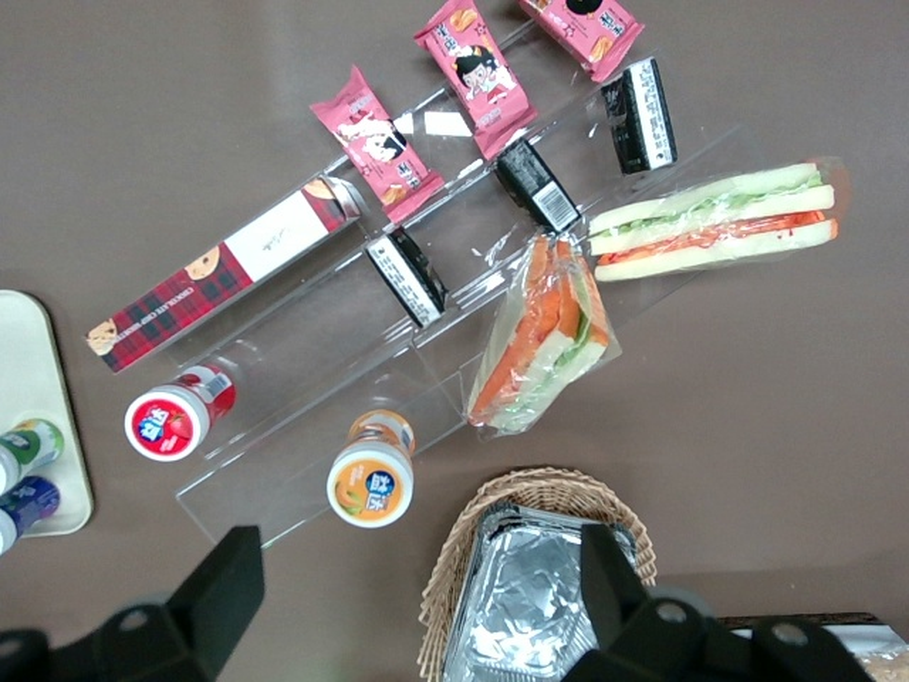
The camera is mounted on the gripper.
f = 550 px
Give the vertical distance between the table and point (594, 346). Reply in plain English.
Point (594, 346) is 254 mm above the table.

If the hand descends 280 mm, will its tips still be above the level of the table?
yes

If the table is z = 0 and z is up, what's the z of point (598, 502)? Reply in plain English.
Relative to the table, the height of point (598, 502) is 43 mm.

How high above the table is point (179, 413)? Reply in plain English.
Relative to the table, the height of point (179, 413) is 171 mm.

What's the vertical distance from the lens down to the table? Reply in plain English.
The camera is 560 mm above the table.

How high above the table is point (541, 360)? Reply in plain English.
Measured up from the table, point (541, 360) is at 229 mm.

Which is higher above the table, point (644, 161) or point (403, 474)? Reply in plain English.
Of point (644, 161) and point (403, 474), point (403, 474) is higher.

